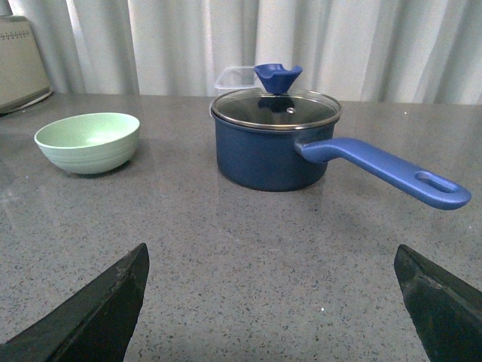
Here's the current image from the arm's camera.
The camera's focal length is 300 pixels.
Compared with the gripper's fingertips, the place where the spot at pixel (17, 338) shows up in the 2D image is lower.
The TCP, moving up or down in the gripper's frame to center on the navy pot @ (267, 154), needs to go 7.8 centimeters down.
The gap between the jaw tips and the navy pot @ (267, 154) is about 26.3 centimeters.
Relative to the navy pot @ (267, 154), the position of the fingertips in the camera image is lower.
